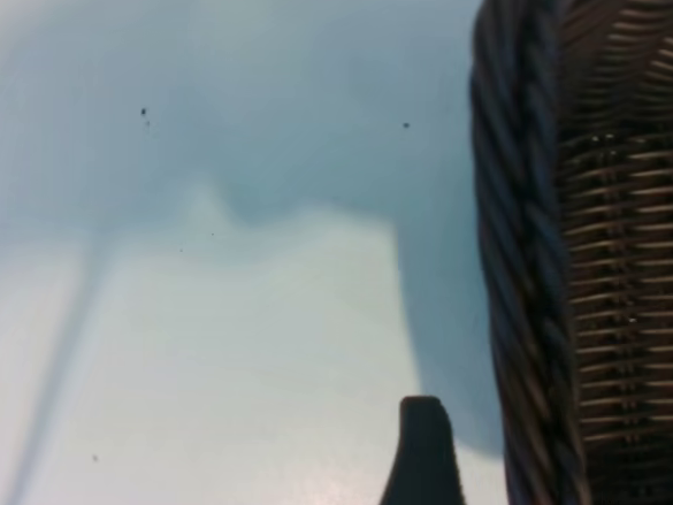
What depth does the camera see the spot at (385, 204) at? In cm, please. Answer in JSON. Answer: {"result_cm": 19.8}
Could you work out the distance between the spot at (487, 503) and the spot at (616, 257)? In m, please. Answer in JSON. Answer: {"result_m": 0.095}
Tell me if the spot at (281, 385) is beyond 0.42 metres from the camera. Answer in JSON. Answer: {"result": false}
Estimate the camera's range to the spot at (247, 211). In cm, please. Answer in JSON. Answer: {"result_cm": 19.6}
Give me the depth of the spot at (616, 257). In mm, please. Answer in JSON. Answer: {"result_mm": 201}
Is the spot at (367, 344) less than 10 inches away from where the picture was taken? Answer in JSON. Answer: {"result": true}
